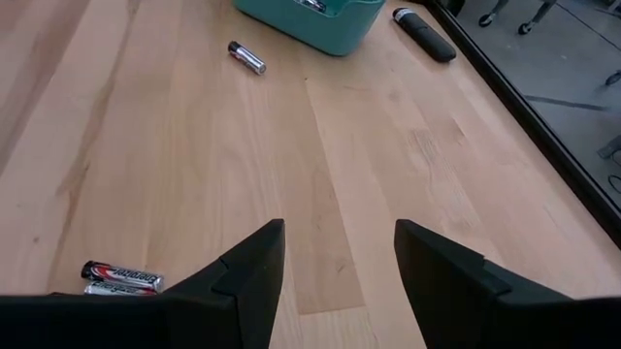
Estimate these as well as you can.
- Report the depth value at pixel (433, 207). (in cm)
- Pixel (433, 207) sits about 29.0cm away.
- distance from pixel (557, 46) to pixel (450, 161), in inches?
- Just about 162.4in.
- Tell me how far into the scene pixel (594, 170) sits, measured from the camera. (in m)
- 2.020m, roughly.
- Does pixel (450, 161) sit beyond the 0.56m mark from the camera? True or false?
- False.
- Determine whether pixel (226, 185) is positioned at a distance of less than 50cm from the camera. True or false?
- True.
